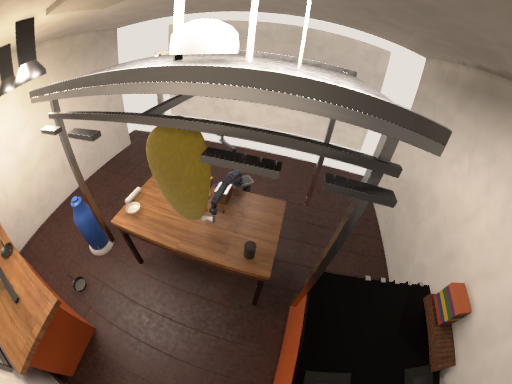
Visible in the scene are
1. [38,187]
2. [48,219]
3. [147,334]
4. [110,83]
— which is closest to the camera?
[110,83]

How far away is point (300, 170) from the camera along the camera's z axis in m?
4.575

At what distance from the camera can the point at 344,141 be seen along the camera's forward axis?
582.2 centimetres

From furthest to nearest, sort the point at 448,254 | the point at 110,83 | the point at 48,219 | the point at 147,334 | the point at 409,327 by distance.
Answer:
the point at 48,219 > the point at 147,334 > the point at 448,254 > the point at 409,327 > the point at 110,83

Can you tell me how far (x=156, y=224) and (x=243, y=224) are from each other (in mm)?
894

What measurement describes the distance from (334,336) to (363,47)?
236.36 inches

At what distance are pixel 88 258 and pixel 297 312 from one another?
298.2 centimetres

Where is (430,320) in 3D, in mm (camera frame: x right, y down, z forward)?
(1645, 1212, 1192)

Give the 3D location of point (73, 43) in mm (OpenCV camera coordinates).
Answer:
(-3427, -2789, 2074)

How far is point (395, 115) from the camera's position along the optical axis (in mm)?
424

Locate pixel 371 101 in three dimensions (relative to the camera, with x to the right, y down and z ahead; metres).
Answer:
(0.285, -0.223, 0.425)

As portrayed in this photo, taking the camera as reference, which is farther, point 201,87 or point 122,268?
point 122,268

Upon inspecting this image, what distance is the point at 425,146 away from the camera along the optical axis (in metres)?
0.440

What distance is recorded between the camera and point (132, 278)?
2.261 m

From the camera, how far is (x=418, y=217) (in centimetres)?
227.2

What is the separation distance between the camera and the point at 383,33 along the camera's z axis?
1946mm

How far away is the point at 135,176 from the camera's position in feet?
12.646

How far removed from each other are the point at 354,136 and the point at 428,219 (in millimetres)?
4193

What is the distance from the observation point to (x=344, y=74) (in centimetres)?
144.3

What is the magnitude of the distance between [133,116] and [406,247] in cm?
335.6

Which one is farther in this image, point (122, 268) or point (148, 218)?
point (122, 268)

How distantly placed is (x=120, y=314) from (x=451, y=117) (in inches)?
190.54

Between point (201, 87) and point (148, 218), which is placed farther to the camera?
point (148, 218)
